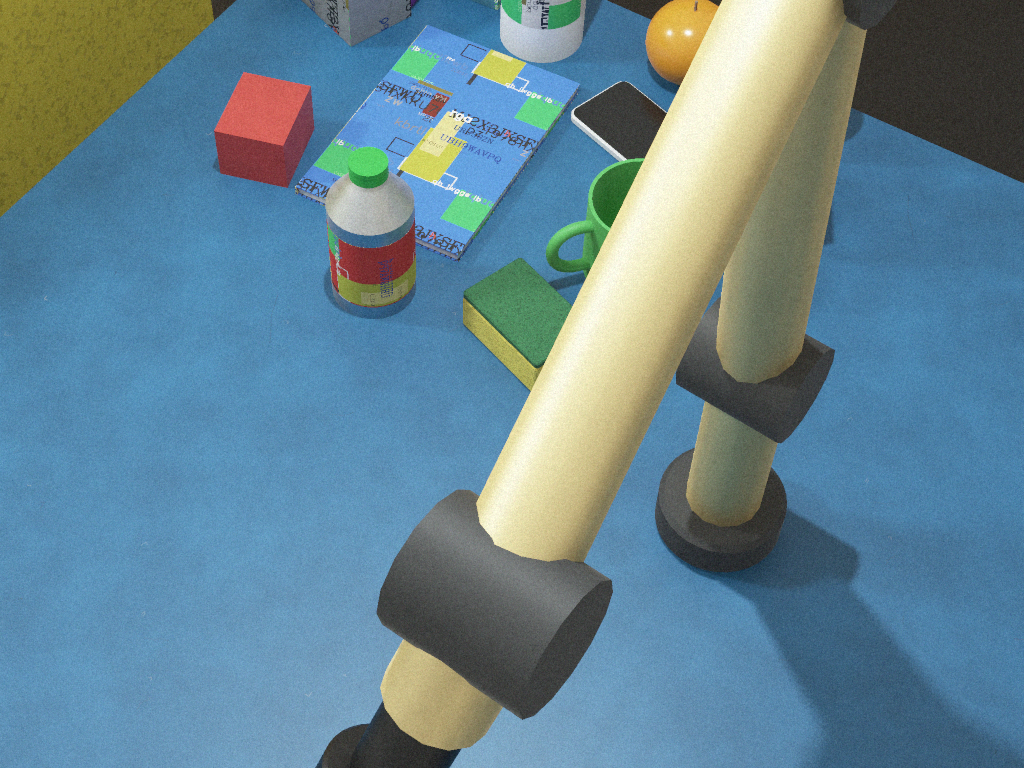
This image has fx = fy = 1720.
The camera's distance to the block located at (264,129) comes out to 1.42 m.
The camera is separated from the bottle located at (371,237) by 1.29 m.
The book located at (450,133) lies at a distance from the bottle located at (371,237) of about 0.22 m.
